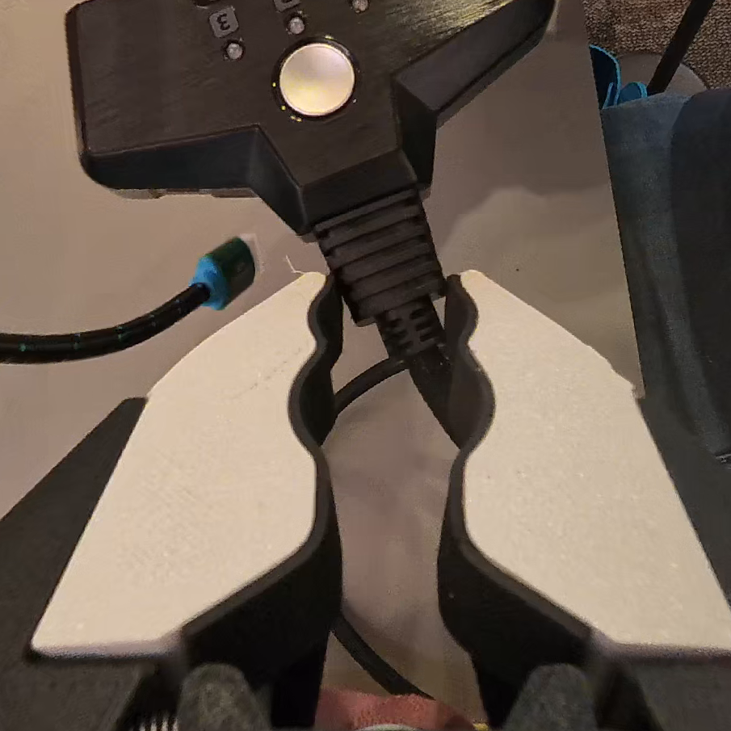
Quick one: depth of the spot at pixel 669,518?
About 7.4cm.
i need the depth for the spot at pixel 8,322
About 33.7cm.
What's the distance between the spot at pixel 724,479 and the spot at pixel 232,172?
About 10.3cm.
